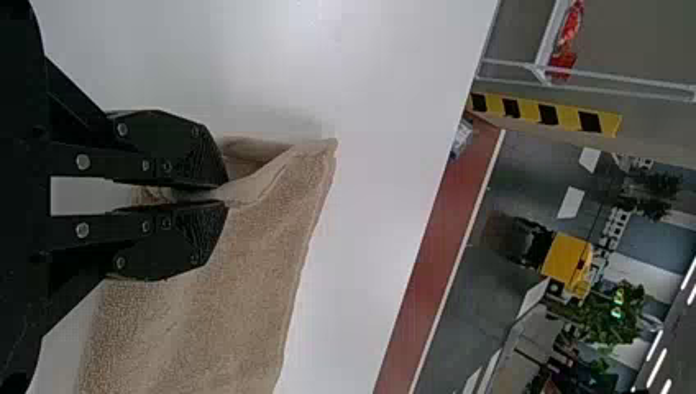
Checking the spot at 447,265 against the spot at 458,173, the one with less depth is the spot at 458,173.
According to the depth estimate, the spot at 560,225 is 6.38 metres from the camera.
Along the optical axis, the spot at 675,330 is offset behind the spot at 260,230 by 9.43 metres.
